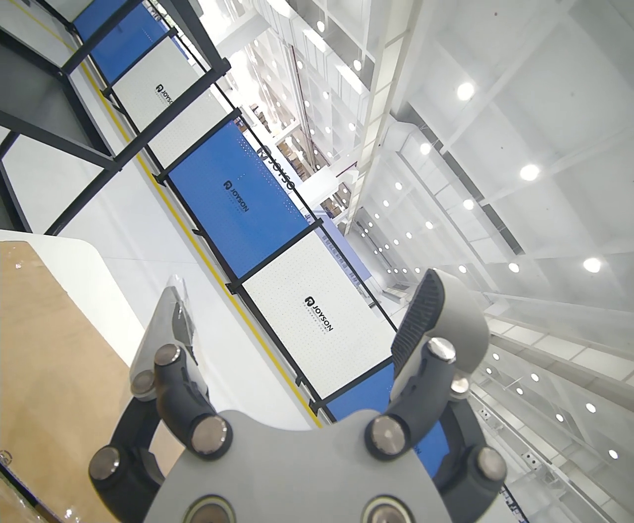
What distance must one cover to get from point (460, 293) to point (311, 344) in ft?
7.237

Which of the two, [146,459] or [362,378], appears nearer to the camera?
[146,459]

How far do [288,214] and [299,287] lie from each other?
2.024 ft

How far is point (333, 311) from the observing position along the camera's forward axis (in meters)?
2.114

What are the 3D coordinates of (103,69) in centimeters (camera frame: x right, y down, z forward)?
(-224.9, -213.6, 234.3)

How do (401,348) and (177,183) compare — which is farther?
(177,183)

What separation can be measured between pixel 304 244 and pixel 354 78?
4417mm

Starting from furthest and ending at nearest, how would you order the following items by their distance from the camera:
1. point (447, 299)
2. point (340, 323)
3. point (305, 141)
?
point (305, 141), point (340, 323), point (447, 299)

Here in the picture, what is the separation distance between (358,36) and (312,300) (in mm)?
4707

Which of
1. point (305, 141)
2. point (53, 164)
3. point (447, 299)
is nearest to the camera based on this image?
point (447, 299)

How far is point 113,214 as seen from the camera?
1.575 m

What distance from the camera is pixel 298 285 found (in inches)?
80.75

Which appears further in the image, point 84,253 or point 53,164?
point 53,164

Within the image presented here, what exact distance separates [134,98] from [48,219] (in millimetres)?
2032

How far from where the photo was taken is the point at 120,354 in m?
0.390

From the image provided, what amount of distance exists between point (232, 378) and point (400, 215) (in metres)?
6.268

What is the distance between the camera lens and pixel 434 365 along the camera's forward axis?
70 mm

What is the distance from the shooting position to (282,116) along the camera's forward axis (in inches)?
252.67

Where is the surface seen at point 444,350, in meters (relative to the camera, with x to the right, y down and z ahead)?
(0.041, 0.027, 0.073)

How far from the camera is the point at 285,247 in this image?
2008mm

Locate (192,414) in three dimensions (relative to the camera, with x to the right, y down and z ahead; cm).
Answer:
(-3.2, 4.1, 6.4)

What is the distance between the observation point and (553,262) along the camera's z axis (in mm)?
4104

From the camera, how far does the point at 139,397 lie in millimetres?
77
